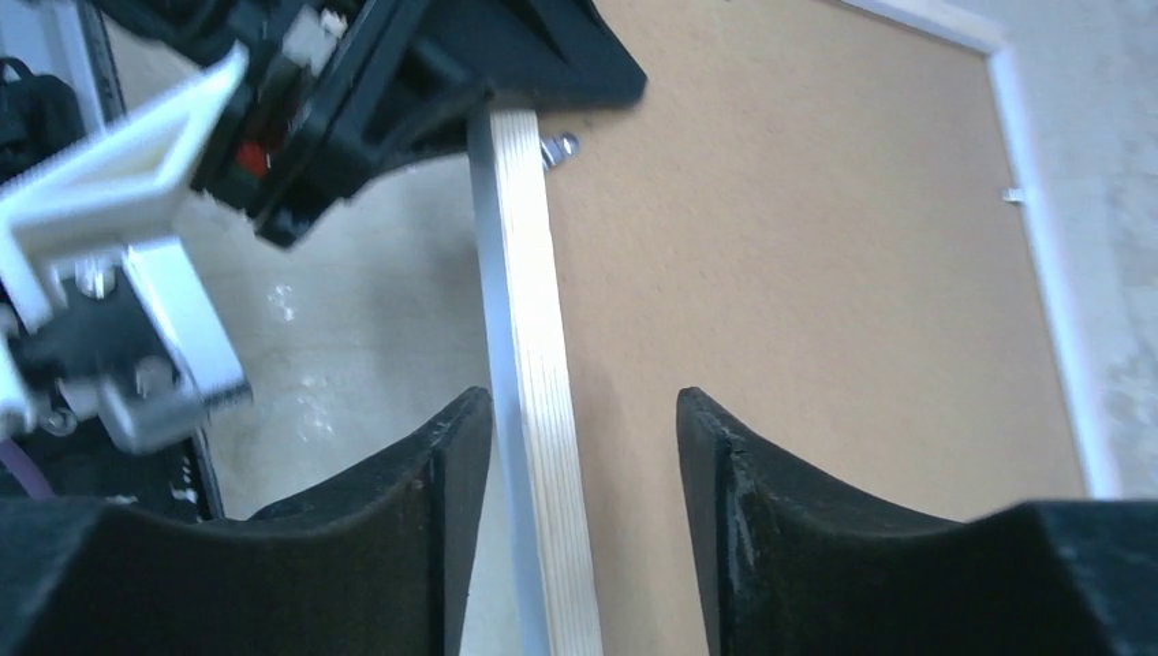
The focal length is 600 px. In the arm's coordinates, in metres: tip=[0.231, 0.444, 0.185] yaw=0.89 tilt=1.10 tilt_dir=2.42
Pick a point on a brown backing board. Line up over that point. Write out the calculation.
Brown backing board: pixel (794, 263)
Spot straight below the gripper: (578, 407)
Gap right in the picture ≈ 0.087 m
Gap up in the picture ≈ 0.061 m
Picture right, in the arm's axes = (cos(yaw), sin(yaw)) = (cos(0.89), sin(0.89)) = (0.629, 0.777)
Picture up, in the arm's axes = (-sin(yaw), cos(yaw)) = (-0.777, 0.629)
Move = gap right × picture right + gap up × picture up = 0.087 × (0.629, 0.777) + 0.061 × (-0.777, 0.629) = (0.007, 0.106) m
Target = tip + move = (0.231, 0.444) + (0.007, 0.106) = (0.238, 0.550) m
Length of the move = √(0.007² + 0.106²) = 0.106 m
Already lined up (within 0.02 m)? 0.106 ≥ 0.02, so no
